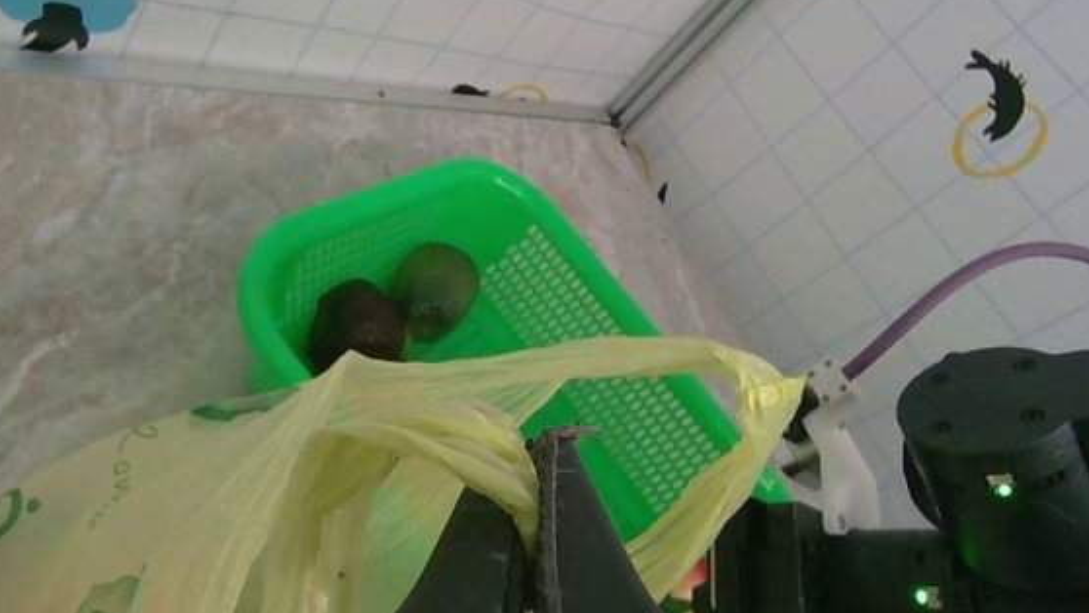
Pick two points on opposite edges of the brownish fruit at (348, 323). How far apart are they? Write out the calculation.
True span ≈ 5.6 cm
Endpoints: (309, 330), (400, 316)
Apparent span = √((400 − 309)² + (330 − 316)²) = 92 px
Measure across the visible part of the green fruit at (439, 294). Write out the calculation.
True span ≈ 6.2 cm
Endpoints: (419, 247), (455, 329)
Apparent span = √((455 − 419)² + (329 − 247)²) = 90 px
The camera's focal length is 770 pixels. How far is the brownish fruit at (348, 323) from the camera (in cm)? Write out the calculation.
Depth = focal length × true span ÷ apparent span = 770 × 5.6 ÷ 92 = 46.9 cm
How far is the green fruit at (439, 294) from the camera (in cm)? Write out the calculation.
Depth = focal length × true span ÷ apparent span = 770 × 6.2 ÷ 90 = 53.0 cm
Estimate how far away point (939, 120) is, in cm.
72.6
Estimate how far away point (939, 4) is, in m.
0.724
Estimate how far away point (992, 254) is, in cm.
64.3
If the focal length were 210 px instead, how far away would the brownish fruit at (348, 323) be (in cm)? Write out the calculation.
Depth = focal length × true span ÷ apparent span = 210 × 5.6 ÷ 92 = 12.8 cm
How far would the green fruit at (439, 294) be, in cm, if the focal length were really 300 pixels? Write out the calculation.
Depth = focal length × true span ÷ apparent span = 300 × 6.2 ÷ 90 = 20.7 cm
